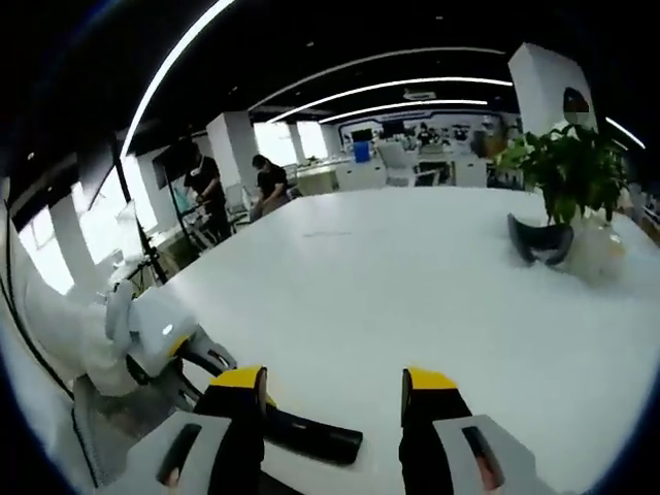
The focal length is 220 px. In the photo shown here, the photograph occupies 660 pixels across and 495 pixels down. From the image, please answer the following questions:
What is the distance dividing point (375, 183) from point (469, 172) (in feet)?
3.73

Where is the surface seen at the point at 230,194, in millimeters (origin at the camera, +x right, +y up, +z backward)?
(-1443, 1010, -2748)

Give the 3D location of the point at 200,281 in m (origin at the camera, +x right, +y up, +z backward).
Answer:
(-0.411, -0.049, -0.593)

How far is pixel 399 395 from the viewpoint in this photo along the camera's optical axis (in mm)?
202

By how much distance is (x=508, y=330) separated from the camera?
219 millimetres

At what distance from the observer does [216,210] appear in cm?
210.4

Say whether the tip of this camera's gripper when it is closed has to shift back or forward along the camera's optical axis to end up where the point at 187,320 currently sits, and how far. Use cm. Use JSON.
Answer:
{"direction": "forward", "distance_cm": 2.2}

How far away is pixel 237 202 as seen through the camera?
9.170 ft

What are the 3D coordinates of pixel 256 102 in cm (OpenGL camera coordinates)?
(-136.9, 295.3, -295.9)

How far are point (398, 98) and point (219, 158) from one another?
4276 millimetres

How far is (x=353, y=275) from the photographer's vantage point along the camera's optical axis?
1.427 ft

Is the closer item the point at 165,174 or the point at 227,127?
the point at 165,174

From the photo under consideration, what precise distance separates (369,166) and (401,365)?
255.1 cm

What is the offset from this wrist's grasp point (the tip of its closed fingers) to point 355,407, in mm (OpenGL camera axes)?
(14, -102, -74)

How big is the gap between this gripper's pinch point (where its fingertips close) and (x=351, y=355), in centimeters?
15.7

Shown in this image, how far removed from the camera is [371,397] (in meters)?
0.21

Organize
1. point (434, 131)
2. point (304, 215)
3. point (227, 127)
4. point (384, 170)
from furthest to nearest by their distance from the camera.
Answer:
point (434, 131)
point (227, 127)
point (384, 170)
point (304, 215)

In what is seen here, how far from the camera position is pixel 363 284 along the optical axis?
403mm

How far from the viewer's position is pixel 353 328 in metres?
0.31

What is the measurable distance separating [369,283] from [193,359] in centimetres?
31.6

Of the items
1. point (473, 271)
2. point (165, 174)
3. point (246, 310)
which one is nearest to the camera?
point (473, 271)

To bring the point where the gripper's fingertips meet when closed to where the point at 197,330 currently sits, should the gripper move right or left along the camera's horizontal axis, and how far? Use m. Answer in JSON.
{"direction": "left", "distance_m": 0.154}

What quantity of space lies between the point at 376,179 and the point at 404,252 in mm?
2203

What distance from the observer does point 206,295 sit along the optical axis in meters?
0.50

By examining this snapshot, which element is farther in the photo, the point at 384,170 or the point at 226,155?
the point at 226,155

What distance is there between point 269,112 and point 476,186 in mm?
4109

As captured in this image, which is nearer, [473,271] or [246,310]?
[473,271]
